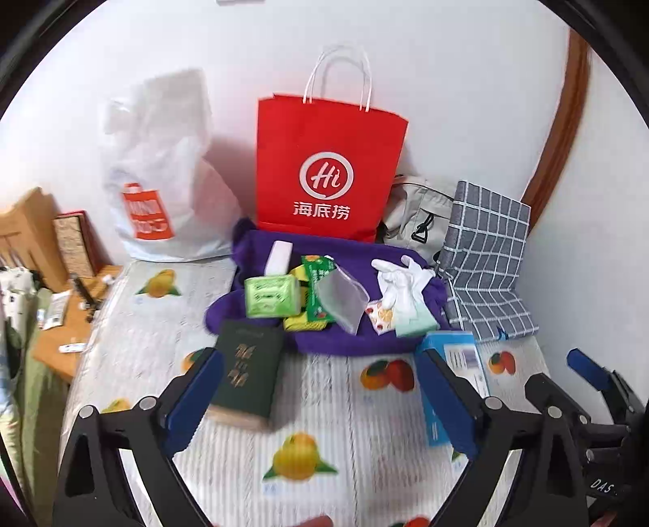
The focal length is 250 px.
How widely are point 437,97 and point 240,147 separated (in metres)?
0.417

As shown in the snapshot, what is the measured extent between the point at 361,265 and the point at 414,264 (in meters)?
0.100

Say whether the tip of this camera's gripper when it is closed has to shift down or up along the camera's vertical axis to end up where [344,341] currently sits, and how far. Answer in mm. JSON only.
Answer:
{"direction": "down", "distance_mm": 44}

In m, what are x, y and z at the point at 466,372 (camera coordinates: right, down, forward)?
(0.198, 0.123, 0.280)

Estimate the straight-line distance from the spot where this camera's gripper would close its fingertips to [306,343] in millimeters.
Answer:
191

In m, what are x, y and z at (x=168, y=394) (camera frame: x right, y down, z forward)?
(-0.053, 0.040, 0.069)

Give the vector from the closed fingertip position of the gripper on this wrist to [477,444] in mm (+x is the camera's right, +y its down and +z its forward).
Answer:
(49, 16, -77)

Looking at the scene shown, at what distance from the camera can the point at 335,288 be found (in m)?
0.364

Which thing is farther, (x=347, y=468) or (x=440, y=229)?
(x=440, y=229)

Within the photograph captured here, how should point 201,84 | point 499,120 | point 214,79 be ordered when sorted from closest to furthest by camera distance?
point 201,84 → point 214,79 → point 499,120

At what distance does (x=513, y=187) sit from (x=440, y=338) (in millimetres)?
545

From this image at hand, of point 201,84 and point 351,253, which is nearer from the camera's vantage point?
point 201,84

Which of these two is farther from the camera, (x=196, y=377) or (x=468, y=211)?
(x=468, y=211)

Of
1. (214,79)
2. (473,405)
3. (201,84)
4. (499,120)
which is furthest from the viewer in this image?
(499,120)

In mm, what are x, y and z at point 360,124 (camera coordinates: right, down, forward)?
(59, -231, 311)

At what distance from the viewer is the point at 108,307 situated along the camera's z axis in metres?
0.314

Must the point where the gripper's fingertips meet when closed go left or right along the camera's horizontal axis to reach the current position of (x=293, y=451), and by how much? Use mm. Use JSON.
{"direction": "left", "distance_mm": 31}

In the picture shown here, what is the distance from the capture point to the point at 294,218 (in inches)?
16.96

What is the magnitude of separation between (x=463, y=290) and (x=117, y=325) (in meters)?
0.648

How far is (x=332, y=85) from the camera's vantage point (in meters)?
0.353

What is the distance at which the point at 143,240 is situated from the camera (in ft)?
1.100

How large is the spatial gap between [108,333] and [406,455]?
1.548 ft

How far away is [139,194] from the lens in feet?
0.876

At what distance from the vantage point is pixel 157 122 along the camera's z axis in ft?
0.684

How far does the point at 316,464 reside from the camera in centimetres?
23.6

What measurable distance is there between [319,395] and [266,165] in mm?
345

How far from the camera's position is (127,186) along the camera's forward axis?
0.848 ft
